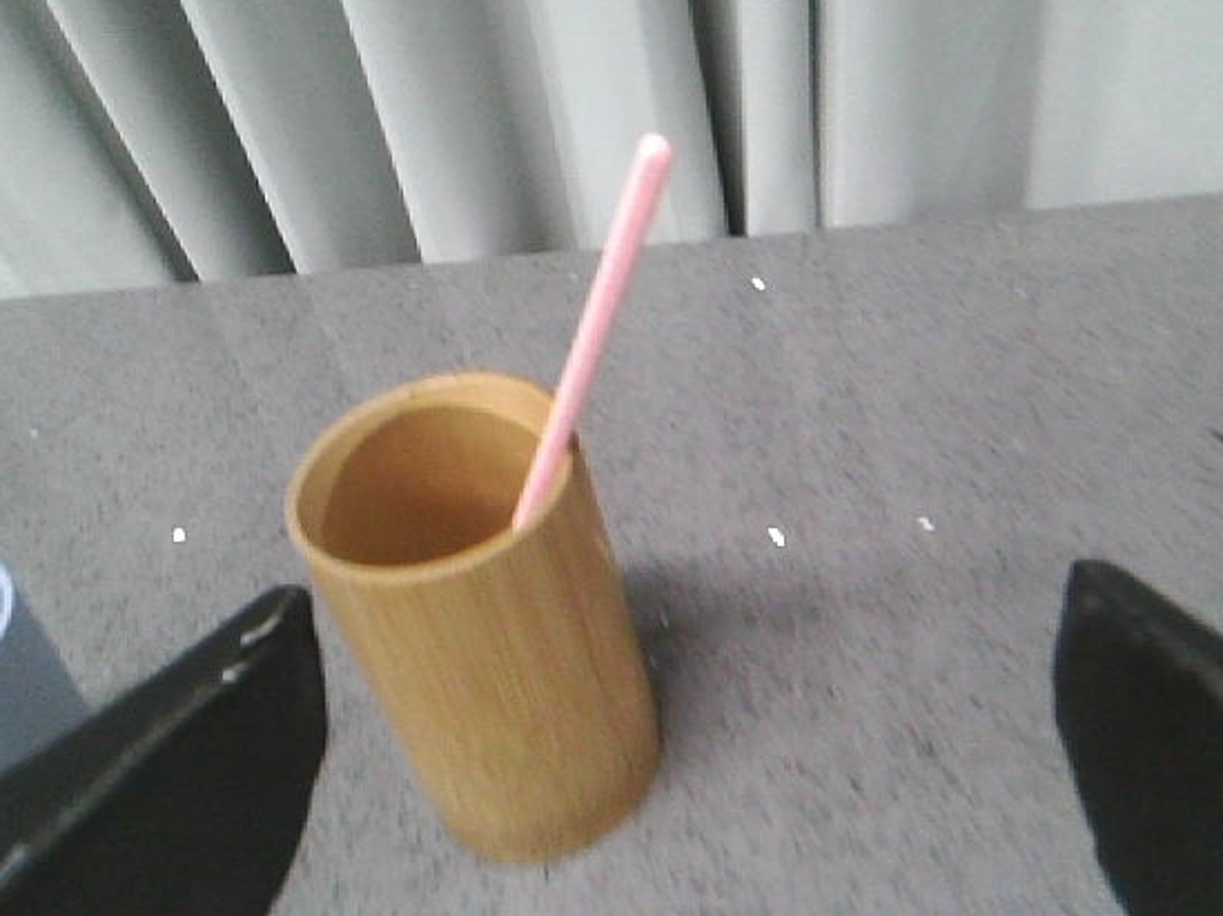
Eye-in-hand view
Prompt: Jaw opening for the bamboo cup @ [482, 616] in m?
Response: approximately 0.072 meters

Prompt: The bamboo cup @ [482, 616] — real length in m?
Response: approximately 0.149 meters

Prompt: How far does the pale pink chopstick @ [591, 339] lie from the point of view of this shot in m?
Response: approximately 0.273 meters

